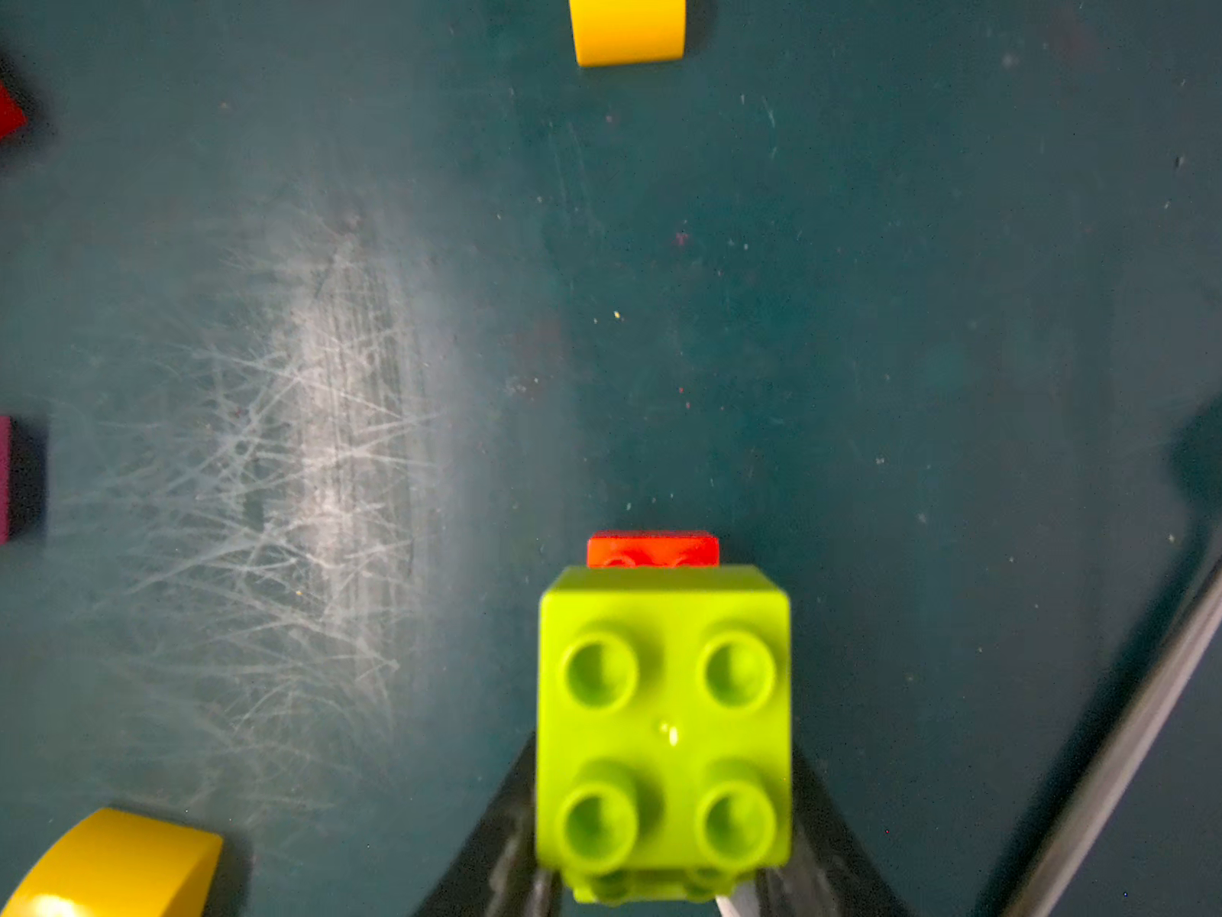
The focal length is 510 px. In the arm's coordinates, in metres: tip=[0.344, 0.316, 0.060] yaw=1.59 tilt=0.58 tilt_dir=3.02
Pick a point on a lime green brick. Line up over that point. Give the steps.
Lime green brick: pixel (662, 715)
Spot straight below the gripper: (647, 743)
Offset right in the picture ≈ -0.001 m
Offset up in the picture ≈ 0.016 m
Picture right, in the arm's axes = (cos(yaw), sin(yaw)) = (cos(1.59), sin(1.59)) = (-0.019, 1.000)
Picture up, in the arm's axes = (-sin(yaw), cos(yaw)) = (-1.000, -0.019)
Move = offset right × picture right + offset up × picture up = -0.001 × (-0.019, 1.000) + 0.016 × (-1.000, -0.019) = (-0.016, -0.001) m
New position = tip + move = (0.344, 0.316) + (-0.016, -0.001) = (0.328, 0.315) m
Length of the move = √((-0.016)² + (-0.001)²) = 0.016 m
Lined up to begin with (within 0.02 m)? 0.016 < 0.02, so yes
